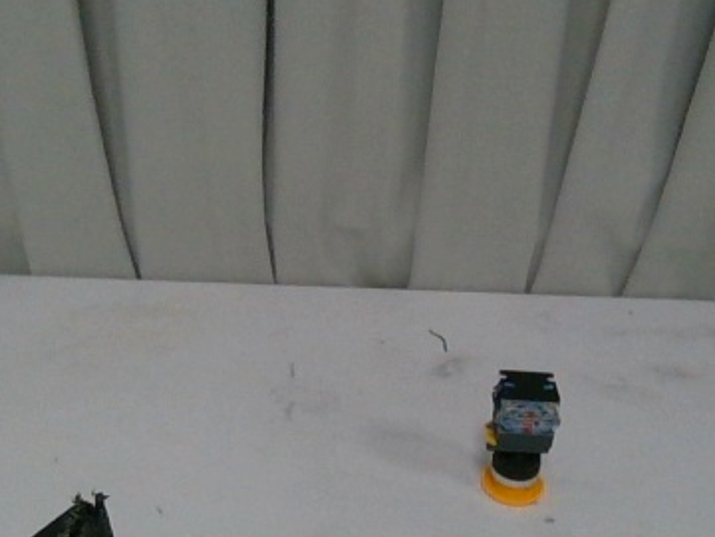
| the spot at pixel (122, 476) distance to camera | 18.8 inches |
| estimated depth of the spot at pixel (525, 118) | 24.2 inches |
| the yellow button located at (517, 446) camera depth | 17.8 inches |
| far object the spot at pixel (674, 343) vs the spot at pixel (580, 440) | The spot at pixel (674, 343) |
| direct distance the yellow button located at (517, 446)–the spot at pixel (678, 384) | 8.2 inches |
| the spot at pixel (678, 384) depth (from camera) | 23.4 inches |
